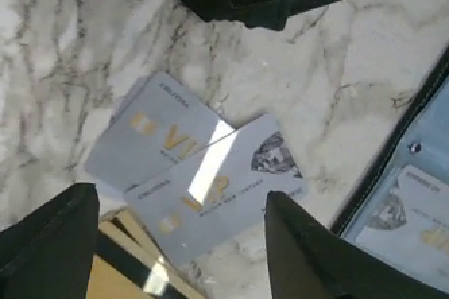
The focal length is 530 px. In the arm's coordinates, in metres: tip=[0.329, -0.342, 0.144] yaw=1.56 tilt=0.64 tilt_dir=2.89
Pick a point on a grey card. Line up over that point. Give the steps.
Grey card: at (197, 205)
Spot straight below the gripper: (144, 114)
Offset right in the image ≈ 0.027 m
Offset up in the image ≈ -0.052 m
Image right, in the arm's axes = (cos(yaw), sin(yaw)) = (cos(1.56), sin(1.56)) = (0.011, 1.000)
Image up, in the arm's axes = (-sin(yaw), cos(yaw)) = (-1.000, 0.011)
Move = offset right · image right + offset up · image up = 0.027 · (0.011, 1.000) + (-0.052) · (-1.000, 0.011) = (0.052, 0.026) m
New position = tip + move = (0.329, -0.342) + (0.052, 0.026) = (0.381, -0.316) m
Distance to move = √(0.052² + 0.026²) = 0.058 m
Already lined up (within 0.02 m)? 0.058 ≥ 0.02, so no
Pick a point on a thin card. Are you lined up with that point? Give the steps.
Thin card: at (430, 230)
Spot straight below the gripper: (144, 114)
Offset right in the image ≈ 0.164 m
Offset up in the image ≈ -0.076 m
Image right, in the arm's axes = (cos(yaw), sin(yaw)) = (cos(1.56), sin(1.56)) = (0.011, 1.000)
Image up, in the arm's axes = (-sin(yaw), cos(yaw)) = (-1.000, 0.011)
Move = offset right · image right + offset up · image up = 0.164 · (0.011, 1.000) + (-0.076) · (-1.000, 0.011) = (0.078, 0.163) m
New position = tip + move = (0.329, -0.342) + (0.078, 0.163) = (0.407, -0.179) m
Distance to move = √(0.078² + 0.163²) = 0.181 m
Lined up (within 0.02 m)? 0.181 ≥ 0.02, so no
